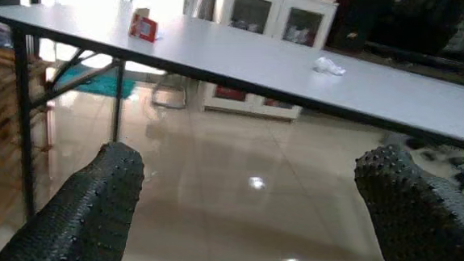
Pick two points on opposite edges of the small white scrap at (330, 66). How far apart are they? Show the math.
Physical span ≈ 9.5 cm
Opposite edges: (314, 63), (345, 69)
Span in pixels = √((345 - 314)² + (69 - 63)²) = 32 px
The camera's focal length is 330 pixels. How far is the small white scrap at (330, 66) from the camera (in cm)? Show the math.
Depth = focal length × physical span / span in pixels = 330 × 9.5 / 32 = 98.0 cm
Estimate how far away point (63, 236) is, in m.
0.06
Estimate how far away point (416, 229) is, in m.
0.08
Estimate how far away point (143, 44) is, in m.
0.80
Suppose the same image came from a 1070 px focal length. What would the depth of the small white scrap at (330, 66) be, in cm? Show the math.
Depth = focal length × physical span / span in pixels = 1070 × 9.5 / 32 = 317.7 cm
